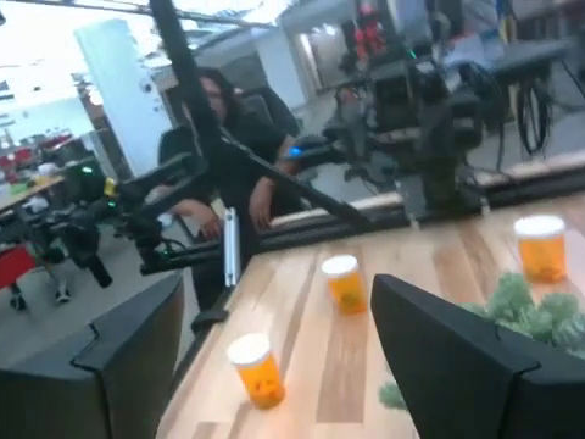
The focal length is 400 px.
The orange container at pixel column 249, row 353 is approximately 4.1 centimeters in width.
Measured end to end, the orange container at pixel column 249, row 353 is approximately 8.1 centimeters.
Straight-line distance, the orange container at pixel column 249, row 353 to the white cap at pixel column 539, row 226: 34.8 centimeters.
